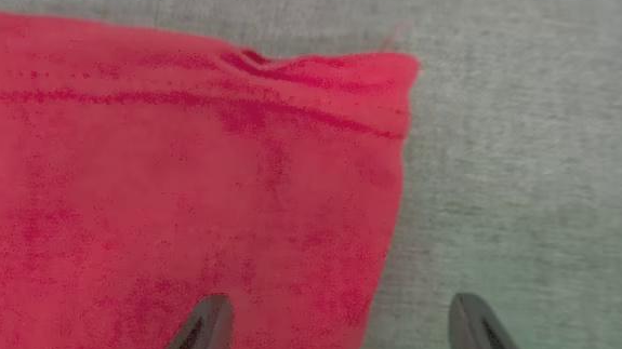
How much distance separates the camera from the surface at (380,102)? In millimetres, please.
Roughly 164 millimetres.
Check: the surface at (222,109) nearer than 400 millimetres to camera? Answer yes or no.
Yes.
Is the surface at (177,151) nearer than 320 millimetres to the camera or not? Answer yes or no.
Yes.
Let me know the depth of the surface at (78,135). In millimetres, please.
Roughly 167 millimetres.
